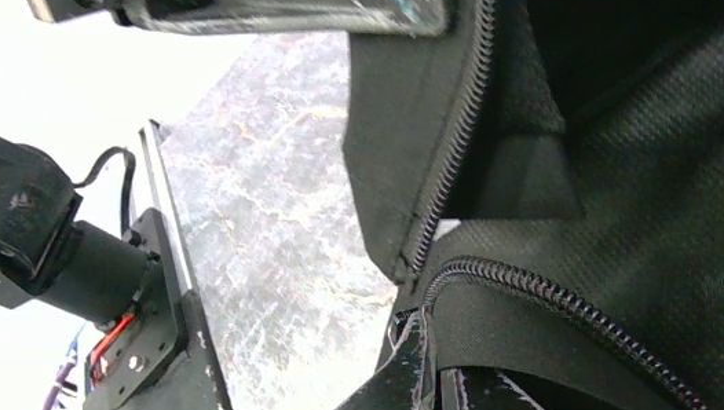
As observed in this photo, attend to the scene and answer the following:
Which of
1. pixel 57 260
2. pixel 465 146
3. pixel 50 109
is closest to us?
pixel 465 146

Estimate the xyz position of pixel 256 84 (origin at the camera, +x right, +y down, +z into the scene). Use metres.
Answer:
(-0.094, -0.109, 0.578)

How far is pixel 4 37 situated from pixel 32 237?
35.9 centimetres

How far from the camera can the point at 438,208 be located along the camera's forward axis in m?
0.15

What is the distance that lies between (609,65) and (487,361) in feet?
0.52

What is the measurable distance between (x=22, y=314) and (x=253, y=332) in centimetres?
42.0

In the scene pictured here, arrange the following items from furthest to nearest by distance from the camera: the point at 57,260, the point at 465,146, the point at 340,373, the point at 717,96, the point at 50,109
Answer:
1. the point at 50,109
2. the point at 57,260
3. the point at 340,373
4. the point at 717,96
5. the point at 465,146

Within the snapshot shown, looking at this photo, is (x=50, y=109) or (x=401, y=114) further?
(x=50, y=109)

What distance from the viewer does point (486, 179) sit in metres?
0.15

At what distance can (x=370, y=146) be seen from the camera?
0.517ft

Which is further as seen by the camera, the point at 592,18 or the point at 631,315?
the point at 592,18

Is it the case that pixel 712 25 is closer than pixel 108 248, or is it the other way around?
pixel 712 25

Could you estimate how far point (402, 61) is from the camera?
14.2cm

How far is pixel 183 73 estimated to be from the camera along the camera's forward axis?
748 millimetres

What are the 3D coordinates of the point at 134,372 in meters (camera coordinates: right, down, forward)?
(-0.151, 0.113, 0.414)

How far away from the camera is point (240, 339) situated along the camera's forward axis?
365 mm

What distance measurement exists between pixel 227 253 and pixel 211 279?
0.84 inches

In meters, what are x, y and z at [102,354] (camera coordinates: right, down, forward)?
(-0.184, 0.108, 0.448)

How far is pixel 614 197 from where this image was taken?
0.698ft

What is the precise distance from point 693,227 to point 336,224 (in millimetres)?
215

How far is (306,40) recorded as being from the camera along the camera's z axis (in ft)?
1.83

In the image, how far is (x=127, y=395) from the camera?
40.6cm

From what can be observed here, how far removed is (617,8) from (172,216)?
42.4 cm
